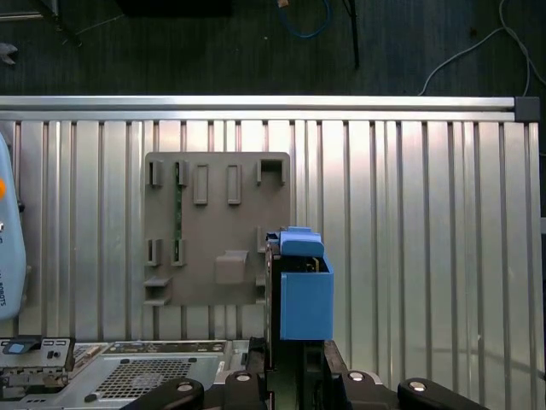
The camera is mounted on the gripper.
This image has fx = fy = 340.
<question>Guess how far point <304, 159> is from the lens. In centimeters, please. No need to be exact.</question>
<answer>50 centimeters.</answer>
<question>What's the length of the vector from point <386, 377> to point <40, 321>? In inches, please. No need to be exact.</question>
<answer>20 inches.</answer>
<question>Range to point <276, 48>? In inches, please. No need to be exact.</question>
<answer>53 inches.</answer>
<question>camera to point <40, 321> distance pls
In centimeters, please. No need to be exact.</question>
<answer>48 centimeters.</answer>
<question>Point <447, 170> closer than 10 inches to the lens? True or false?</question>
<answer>False.</answer>
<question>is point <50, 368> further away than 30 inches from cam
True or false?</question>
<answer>False.</answer>
